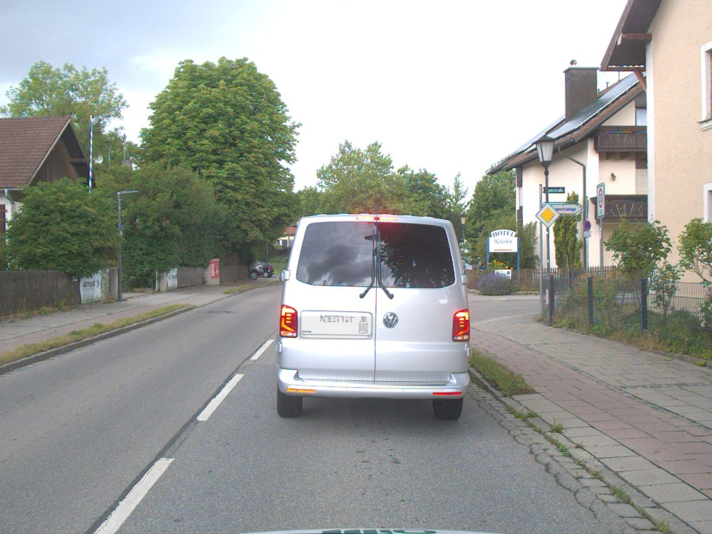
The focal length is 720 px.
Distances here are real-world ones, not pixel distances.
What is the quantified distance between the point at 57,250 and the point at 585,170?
24737 millimetres

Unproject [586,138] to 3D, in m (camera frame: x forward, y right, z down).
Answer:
(35.00, 11.18, -5.96)

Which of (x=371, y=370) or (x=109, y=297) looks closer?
(x=371, y=370)

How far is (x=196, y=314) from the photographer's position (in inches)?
826

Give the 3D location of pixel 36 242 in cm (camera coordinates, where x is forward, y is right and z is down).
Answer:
(2021, -906, -67)

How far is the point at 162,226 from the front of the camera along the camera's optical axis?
32627 mm

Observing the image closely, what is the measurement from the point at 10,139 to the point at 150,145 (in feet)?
31.5

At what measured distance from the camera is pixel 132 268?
3280cm

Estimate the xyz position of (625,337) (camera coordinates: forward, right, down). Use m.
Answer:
(12.82, 4.77, 1.19)

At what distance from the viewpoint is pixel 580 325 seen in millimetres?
15141

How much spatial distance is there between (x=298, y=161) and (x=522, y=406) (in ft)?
143

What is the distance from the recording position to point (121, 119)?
44111 mm

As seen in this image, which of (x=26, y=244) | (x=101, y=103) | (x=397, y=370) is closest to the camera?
(x=397, y=370)

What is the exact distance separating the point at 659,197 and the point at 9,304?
15.7m

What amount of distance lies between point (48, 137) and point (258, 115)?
14493mm

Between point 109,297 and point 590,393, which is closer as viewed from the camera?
point 590,393

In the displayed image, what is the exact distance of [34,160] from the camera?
3601cm

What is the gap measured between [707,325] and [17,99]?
141ft

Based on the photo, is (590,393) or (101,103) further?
(101,103)

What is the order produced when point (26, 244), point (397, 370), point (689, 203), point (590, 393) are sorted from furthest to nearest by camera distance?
point (26, 244), point (689, 203), point (590, 393), point (397, 370)

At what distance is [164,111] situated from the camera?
45992 millimetres

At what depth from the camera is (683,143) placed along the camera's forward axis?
16263 millimetres

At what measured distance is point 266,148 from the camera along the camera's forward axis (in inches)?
1845
